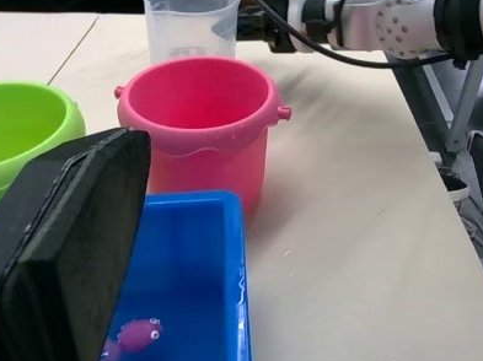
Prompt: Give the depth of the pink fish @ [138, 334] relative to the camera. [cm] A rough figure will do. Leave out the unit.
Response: 26

